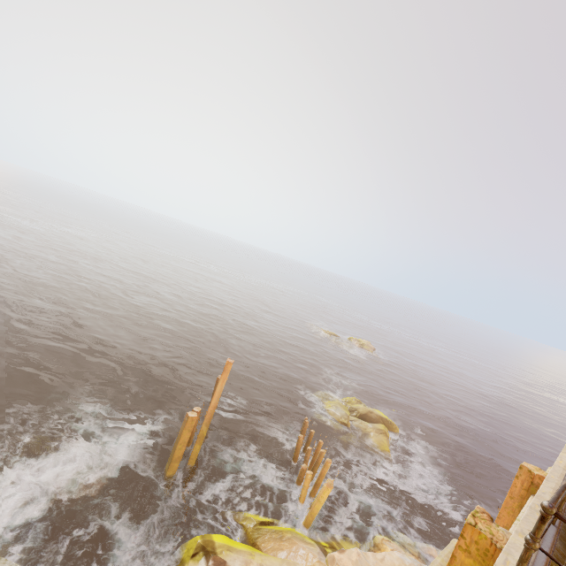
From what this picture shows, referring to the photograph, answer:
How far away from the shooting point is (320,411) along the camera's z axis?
22109 millimetres

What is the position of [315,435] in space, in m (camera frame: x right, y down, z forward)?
(2.22, 10.47, 19.42)

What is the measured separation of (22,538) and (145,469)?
14.8ft

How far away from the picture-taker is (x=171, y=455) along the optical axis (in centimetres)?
1200

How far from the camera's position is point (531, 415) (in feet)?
142

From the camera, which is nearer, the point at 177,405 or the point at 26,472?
the point at 26,472

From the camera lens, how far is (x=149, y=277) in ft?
159

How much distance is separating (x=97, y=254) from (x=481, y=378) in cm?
7990

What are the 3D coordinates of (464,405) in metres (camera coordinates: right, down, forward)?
(23.92, 16.12, 37.25)

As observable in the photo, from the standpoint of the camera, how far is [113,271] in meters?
44.8

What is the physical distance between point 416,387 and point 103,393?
36095 mm

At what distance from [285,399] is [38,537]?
16.4 metres

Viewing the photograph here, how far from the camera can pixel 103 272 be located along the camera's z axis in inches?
1652

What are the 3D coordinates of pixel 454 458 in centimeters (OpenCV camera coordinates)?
(1387, 1423, 2294)

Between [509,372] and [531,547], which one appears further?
[509,372]

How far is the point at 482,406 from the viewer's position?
39.5 m

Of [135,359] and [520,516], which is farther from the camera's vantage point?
[135,359]

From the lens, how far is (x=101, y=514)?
10445 mm

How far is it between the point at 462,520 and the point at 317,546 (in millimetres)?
11474

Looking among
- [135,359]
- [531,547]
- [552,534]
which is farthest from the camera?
[135,359]

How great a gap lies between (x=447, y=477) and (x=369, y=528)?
32.7 feet

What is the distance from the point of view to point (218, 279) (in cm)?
7075

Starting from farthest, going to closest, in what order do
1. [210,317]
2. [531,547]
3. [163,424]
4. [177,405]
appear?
[210,317]
[177,405]
[163,424]
[531,547]
